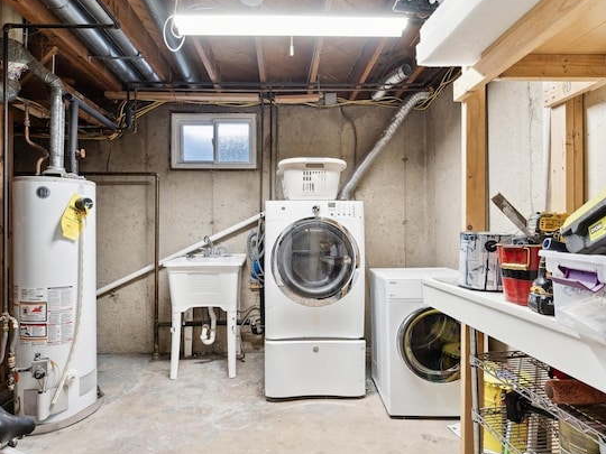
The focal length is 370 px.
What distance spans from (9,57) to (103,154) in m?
1.36

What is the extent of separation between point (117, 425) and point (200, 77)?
2.73 meters

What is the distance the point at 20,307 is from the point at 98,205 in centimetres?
150

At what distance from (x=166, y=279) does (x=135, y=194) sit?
85cm

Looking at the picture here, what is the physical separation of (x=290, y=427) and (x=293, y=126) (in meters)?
2.52

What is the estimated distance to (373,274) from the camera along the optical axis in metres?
2.66

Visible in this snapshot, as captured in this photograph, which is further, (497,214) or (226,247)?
(226,247)

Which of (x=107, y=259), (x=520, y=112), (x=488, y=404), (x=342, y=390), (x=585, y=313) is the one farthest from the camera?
(x=107, y=259)

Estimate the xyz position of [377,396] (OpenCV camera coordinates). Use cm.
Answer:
(51, 116, 254)

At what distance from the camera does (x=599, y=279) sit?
66 centimetres

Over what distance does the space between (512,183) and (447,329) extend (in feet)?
3.12

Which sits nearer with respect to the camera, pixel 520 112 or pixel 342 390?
pixel 520 112

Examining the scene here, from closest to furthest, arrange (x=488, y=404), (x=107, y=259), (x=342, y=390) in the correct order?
(x=488, y=404) < (x=342, y=390) < (x=107, y=259)

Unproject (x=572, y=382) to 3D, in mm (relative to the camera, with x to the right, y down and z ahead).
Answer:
(686, 398, 975)

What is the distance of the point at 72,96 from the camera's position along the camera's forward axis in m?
2.34

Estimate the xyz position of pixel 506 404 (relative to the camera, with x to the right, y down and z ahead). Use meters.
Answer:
(0.63, 0.55, 1.17)

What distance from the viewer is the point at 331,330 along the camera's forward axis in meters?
2.55

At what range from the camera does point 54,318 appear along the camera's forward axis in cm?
203

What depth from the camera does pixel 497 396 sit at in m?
1.70

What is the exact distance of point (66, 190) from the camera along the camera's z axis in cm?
209

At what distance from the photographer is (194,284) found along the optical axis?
2793mm

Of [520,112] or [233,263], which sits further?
[233,263]

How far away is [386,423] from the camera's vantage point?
86.7 inches
